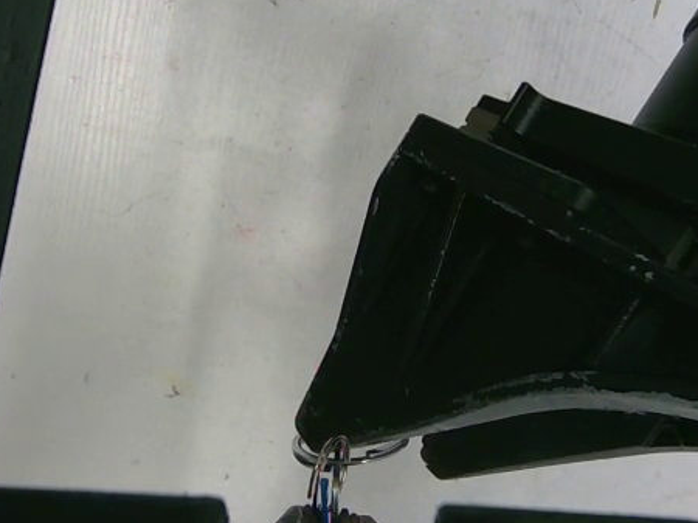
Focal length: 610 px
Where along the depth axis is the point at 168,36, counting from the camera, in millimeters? About 251 mm.
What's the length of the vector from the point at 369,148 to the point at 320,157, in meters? They're about 0.024 m apart.
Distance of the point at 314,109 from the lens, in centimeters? Roughly 27.5 cm from the viewpoint.
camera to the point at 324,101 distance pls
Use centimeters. 27.6 cm.
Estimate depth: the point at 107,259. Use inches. It's 10.8 in away.
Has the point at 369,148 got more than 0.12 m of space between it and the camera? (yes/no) Yes.
